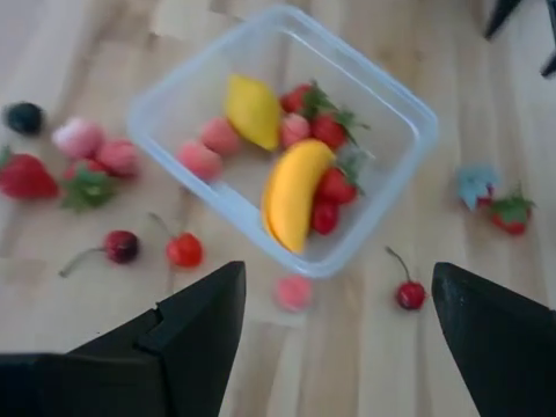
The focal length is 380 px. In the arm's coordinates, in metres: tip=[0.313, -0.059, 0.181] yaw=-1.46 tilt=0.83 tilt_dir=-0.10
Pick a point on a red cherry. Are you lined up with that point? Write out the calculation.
Red cherry: pixel (410, 291)
Going straight down, the gripper lands at: (265, 345)
Offset right in the picture ≈ 0.106 m
Offset up in the picture ≈ 0.040 m
Picture right, in the arm's axes = (cos(yaw), sin(yaw)) = (cos(-1.46), sin(-1.46)) = (0.111, -0.994)
Picture up, in the arm's axes = (-sin(yaw), cos(yaw)) = (0.994, 0.111)
Move = offset right × picture right + offset up × picture up = 0.106 × (0.111, -0.994) + 0.040 × (0.994, 0.111) = (0.052, -0.101) m
Goal = tip + move = (0.313, -0.059) + (0.052, -0.101) = (0.365, -0.160) m
Distance to move = √(0.052² + (-0.101)²) = 0.114 m
Lined up (within 0.02 m)? 0.114 ≥ 0.02, so no
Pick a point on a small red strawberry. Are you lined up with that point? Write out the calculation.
Small red strawberry: pixel (21, 177)
Going straight down, the gripper lands at: (265, 345)
Offset right in the picture ≈ -0.173 m
Offset up in the picture ≈ 0.099 m
Picture right, in the arm's axes = (cos(yaw), sin(yaw)) = (cos(-1.46), sin(-1.46)) = (0.111, -0.994)
Picture up, in the arm's axes = (-sin(yaw), cos(yaw)) = (0.994, 0.111)
Move = offset right × picture right + offset up × picture up = -0.173 × (0.111, -0.994) + 0.099 × (0.994, 0.111) = (0.079, 0.183) m
Goal = tip + move = (0.313, -0.059) + (0.079, 0.183) = (0.392, 0.124) m
Distance to move = √(0.079² + 0.183²) = 0.199 m
Lined up (within 0.02 m)? 0.199 ≥ 0.02, so no
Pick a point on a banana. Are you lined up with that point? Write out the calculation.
Banana: pixel (301, 166)
Going straight down, the gripper lands at: (265, 345)
Offset right in the picture ≈ 0.016 m
Offset up in the picture ≈ 0.125 m
Picture right, in the arm's axes = (cos(yaw), sin(yaw)) = (cos(-1.46), sin(-1.46)) = (0.111, -0.994)
Picture up, in the arm's axes = (-sin(yaw), cos(yaw)) = (0.994, 0.111)
Move = offset right × picture right + offset up × picture up = 0.016 × (0.111, -0.994) + 0.125 × (0.994, 0.111) = (0.126, -0.002) m
Goal = tip + move = (0.313, -0.059) + (0.126, -0.002) = (0.439, -0.061) m
Distance to move = √(0.126² + (-0.002)²) = 0.126 m
Lined up (within 0.02 m)? 0.126 ≥ 0.02, so no
